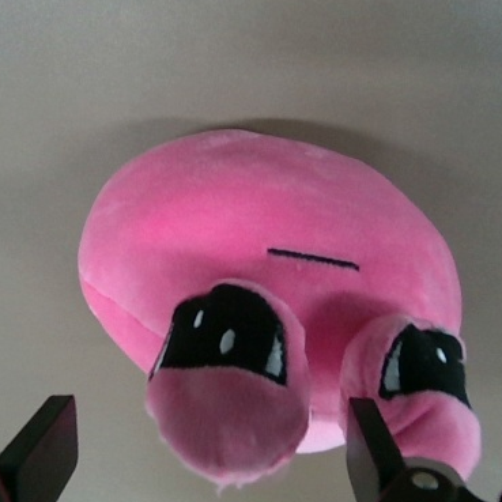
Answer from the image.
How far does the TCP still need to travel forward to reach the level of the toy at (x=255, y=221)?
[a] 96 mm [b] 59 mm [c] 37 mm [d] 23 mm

c

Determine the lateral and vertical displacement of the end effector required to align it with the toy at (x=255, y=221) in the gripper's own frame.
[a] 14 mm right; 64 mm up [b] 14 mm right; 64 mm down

a

